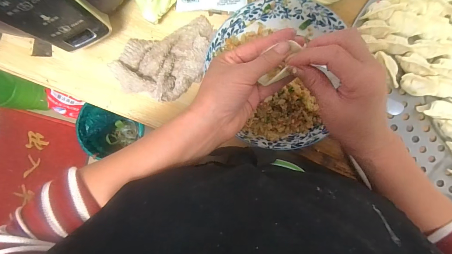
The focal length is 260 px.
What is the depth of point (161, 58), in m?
0.390
